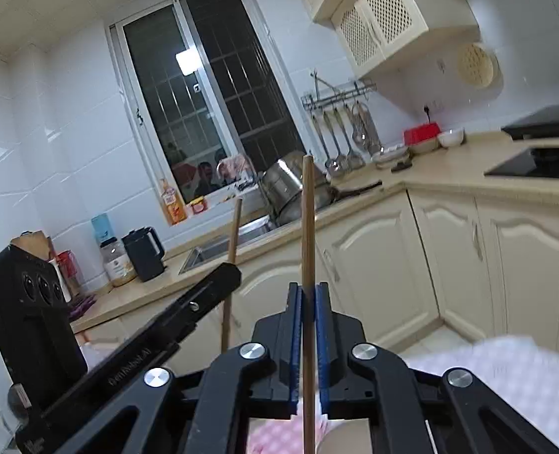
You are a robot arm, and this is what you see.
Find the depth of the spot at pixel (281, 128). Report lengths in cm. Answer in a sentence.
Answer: From the lens, the spot at pixel (281, 128) is about 177.2 cm away.
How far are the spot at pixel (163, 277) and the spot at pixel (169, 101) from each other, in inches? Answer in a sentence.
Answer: The vector from the spot at pixel (163, 277) to the spot at pixel (169, 101) has a length of 41.0 in.
